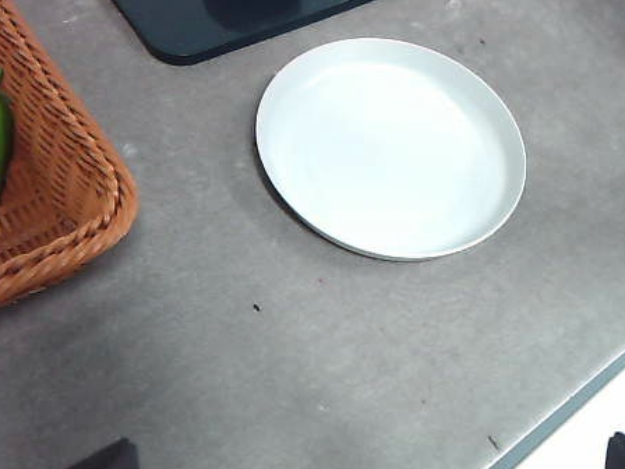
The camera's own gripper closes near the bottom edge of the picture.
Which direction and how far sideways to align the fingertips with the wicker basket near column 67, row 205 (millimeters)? I'd say 174 millimeters left.
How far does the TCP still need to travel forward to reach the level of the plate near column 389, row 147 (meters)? It's 0.346 meters.
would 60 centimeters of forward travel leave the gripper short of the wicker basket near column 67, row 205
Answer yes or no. No.
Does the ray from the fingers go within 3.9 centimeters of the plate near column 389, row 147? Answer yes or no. Yes.
